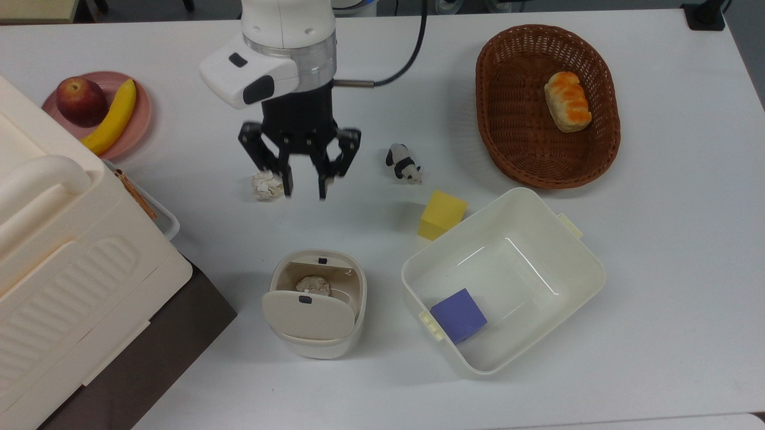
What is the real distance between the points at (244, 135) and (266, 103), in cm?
7.0
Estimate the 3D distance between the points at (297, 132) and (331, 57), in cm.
8.7
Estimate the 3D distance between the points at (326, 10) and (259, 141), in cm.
18.8
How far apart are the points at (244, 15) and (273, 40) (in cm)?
4.0
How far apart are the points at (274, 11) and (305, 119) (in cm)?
12.1
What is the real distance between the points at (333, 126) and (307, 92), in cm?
7.2
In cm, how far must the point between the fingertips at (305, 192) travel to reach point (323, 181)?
4.1
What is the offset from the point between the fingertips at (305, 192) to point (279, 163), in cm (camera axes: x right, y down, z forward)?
-2.4, -3.1, -5.1
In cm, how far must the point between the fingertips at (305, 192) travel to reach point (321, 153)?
7.2
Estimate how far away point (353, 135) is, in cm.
60.0
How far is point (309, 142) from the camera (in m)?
0.588
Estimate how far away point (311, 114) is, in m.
0.545
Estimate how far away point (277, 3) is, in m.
0.445
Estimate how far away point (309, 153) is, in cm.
60.3
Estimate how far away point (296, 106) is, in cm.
53.2
